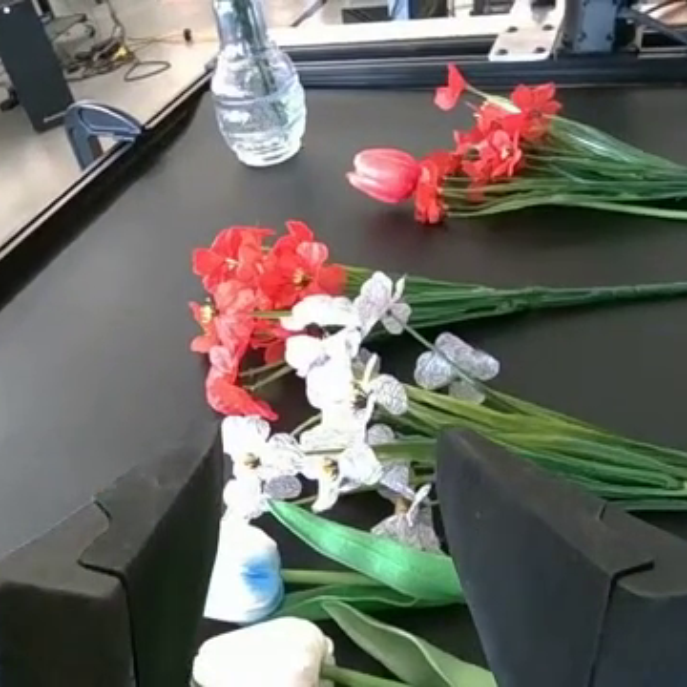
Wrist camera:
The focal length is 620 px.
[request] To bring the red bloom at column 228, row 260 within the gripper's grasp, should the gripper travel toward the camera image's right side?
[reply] no
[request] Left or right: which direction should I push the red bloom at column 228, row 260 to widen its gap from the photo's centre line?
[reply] left
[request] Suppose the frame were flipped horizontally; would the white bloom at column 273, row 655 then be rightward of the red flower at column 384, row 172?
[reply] yes
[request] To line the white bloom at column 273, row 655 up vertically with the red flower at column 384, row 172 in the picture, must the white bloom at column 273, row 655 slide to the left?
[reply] no
